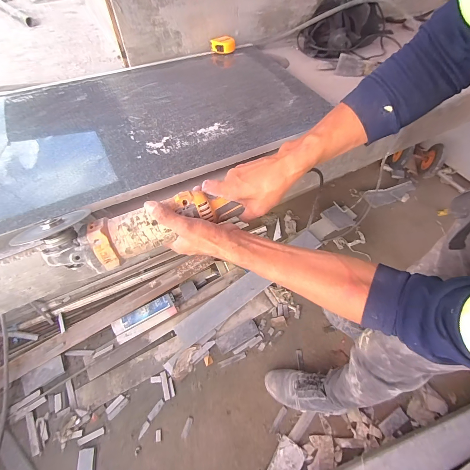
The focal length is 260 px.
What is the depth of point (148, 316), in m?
1.03
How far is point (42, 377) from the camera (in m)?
0.94
